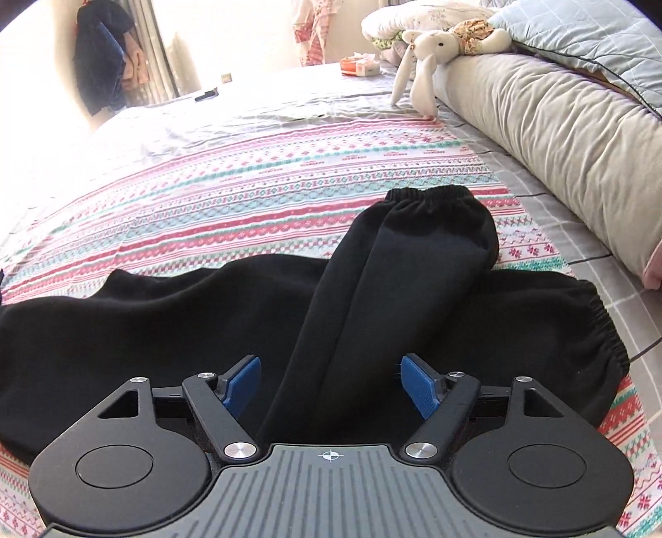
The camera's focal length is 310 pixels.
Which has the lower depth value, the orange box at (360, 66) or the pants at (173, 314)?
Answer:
pants
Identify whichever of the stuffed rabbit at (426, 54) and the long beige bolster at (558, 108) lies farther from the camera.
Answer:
stuffed rabbit
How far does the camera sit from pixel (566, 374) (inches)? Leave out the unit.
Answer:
7.7
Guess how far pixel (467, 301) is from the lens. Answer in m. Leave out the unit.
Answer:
0.247
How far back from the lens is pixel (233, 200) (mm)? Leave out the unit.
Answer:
430
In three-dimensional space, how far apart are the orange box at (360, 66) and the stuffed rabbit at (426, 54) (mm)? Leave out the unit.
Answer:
504
